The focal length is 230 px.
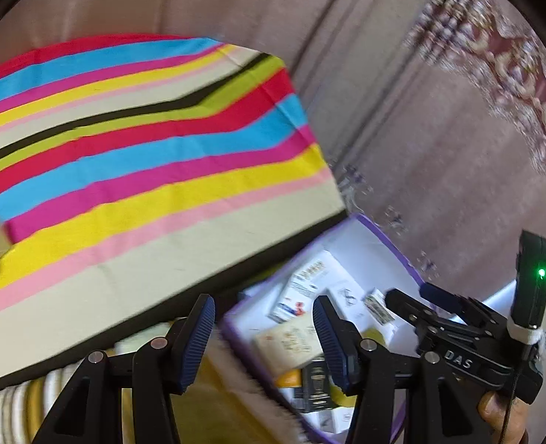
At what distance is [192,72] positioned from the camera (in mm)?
434

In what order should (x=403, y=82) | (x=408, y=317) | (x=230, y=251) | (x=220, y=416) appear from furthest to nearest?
1. (x=403, y=82)
2. (x=230, y=251)
3. (x=408, y=317)
4. (x=220, y=416)

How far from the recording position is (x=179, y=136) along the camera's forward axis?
331 mm

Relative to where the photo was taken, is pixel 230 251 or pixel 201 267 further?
pixel 230 251

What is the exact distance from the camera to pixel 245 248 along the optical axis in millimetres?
241

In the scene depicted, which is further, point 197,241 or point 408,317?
point 197,241

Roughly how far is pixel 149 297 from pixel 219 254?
0.082 meters

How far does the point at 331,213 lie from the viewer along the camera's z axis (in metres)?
0.350

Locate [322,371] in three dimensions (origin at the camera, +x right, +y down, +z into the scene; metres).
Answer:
(0.067, 0.190, 0.244)

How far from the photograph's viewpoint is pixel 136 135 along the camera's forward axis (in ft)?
0.969

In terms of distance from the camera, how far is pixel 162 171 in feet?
0.875

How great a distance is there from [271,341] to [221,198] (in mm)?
176

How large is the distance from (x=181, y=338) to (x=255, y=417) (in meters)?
0.090

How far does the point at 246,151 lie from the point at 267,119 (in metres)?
0.093

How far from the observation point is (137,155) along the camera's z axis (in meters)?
0.267

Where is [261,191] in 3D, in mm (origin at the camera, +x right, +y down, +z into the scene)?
(-16, -43, 315)

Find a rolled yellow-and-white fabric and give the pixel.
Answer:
(34,406)

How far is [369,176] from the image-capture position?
36.40 inches
